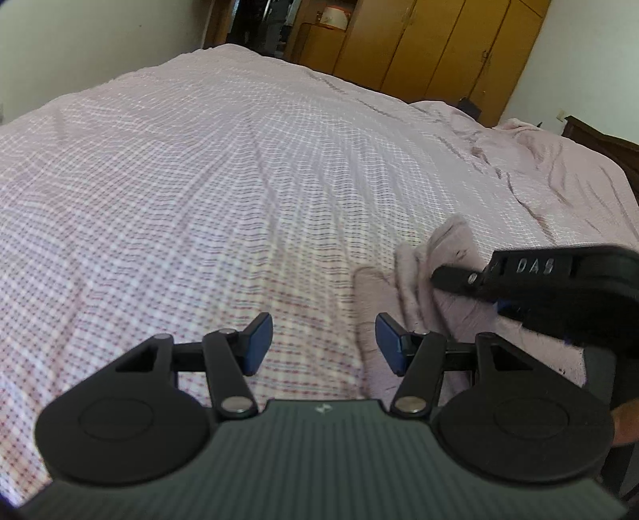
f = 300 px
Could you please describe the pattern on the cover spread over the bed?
It has a fine checked pattern of small squares.
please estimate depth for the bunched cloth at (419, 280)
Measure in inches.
About 10.3 inches
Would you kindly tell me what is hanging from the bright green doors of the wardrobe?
Actually, the wardrobe doors are a yellowish-brown wood colour rather than bright green, and I can't see anything clearly hanging from them.
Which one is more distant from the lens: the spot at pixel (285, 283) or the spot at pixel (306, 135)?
The spot at pixel (306, 135)
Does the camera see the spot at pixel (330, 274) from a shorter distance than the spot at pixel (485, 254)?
Yes
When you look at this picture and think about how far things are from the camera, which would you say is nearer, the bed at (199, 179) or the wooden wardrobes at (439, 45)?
The bed
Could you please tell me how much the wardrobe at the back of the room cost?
I'm sorry, but the price of the wardrobe can't be told from this photo.
